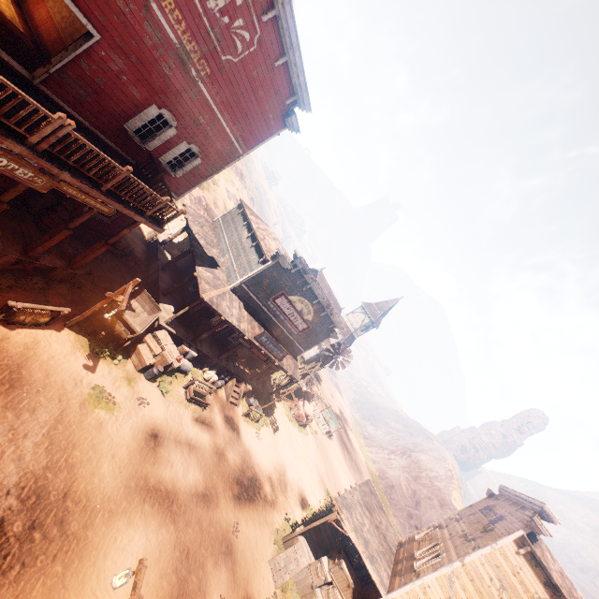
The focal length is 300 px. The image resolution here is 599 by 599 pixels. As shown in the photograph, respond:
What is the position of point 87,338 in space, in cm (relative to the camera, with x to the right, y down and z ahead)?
(-844, 155, 1192)

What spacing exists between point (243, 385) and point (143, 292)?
9697 millimetres

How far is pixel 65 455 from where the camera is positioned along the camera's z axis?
8.86 m

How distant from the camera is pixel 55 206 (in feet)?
37.3

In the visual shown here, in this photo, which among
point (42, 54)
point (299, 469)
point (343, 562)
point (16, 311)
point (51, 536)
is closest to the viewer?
point (51, 536)

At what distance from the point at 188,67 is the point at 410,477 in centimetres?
6549

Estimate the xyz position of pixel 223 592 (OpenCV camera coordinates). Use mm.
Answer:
(-2869, 11037, 11266)

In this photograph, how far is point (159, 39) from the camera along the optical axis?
29.9 ft

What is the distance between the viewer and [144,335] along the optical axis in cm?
1535

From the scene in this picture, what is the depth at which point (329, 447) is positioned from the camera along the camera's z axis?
119 ft

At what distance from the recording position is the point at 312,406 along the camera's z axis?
31.8m

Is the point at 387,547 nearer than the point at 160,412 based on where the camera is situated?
No

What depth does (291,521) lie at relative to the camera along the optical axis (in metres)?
18.2

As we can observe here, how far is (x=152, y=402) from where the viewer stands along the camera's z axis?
43.5 ft

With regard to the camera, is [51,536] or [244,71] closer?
[51,536]

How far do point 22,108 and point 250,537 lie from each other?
18.2 metres

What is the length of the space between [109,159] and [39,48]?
6103mm

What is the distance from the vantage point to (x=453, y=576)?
541 inches

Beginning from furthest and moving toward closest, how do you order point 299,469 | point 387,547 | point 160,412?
point 299,469
point 387,547
point 160,412

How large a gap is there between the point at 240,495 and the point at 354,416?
200 ft

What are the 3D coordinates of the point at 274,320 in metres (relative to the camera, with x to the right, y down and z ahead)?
(-1.75, 1.49, 21.17)

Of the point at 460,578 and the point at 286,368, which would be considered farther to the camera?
the point at 286,368

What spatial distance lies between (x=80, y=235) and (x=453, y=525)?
90.8ft
